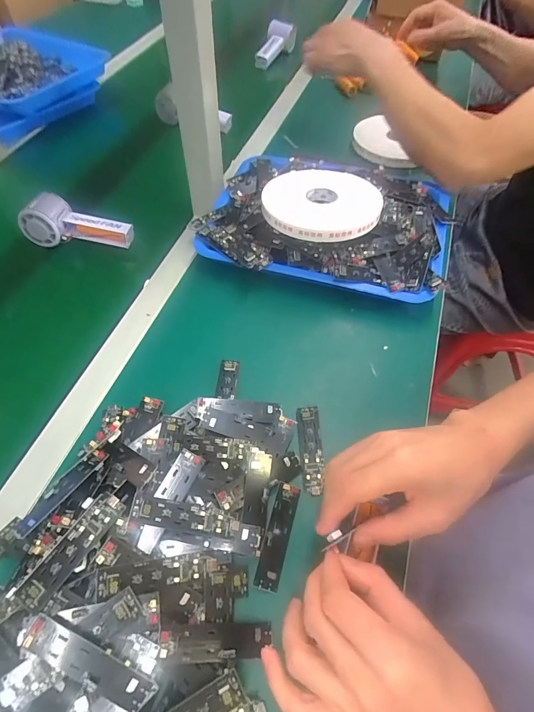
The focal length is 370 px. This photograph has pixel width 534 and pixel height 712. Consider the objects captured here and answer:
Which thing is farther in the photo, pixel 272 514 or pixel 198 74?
pixel 198 74

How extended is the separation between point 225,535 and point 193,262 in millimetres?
356

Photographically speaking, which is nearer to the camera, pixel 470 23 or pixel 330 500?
pixel 330 500

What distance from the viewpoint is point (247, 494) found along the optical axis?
346mm

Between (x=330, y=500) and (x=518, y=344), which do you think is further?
(x=518, y=344)

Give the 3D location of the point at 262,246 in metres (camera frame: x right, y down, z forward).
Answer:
(-0.007, -0.146, 0.505)

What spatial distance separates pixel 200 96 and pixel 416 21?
0.672 m

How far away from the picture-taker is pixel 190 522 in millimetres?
309

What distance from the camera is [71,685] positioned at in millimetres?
238

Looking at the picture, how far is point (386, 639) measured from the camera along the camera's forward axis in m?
0.209

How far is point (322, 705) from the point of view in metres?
0.219

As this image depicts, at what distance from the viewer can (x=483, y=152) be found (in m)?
0.562

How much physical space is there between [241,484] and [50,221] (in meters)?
0.457

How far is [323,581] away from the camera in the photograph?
0.825 ft

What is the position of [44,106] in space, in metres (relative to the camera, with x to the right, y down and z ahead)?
(-0.424, -0.472, 0.713)

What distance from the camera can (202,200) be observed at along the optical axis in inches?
23.03

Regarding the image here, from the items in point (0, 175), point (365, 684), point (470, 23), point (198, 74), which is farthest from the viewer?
point (470, 23)

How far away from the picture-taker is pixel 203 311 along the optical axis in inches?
20.31

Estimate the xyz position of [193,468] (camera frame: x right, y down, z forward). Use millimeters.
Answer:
(-67, 103, 330)

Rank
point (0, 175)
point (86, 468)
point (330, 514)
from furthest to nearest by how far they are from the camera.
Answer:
point (0, 175), point (86, 468), point (330, 514)

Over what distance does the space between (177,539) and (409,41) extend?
1118 millimetres

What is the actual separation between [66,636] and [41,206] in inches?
20.56

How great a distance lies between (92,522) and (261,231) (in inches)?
15.88
